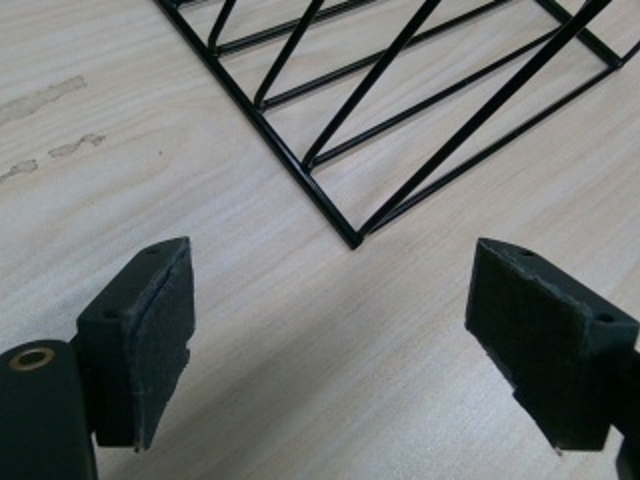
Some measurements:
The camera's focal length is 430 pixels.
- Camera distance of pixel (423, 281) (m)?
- roughly 0.157 m
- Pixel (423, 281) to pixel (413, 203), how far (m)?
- roughly 0.031 m
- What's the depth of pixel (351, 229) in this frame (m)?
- roughly 0.155 m
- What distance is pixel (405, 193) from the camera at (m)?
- roughly 0.144 m
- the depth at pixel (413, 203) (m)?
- roughly 0.169 m
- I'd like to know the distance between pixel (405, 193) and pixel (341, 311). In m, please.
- roughly 0.044 m
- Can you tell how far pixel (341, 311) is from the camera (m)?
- roughly 0.145 m
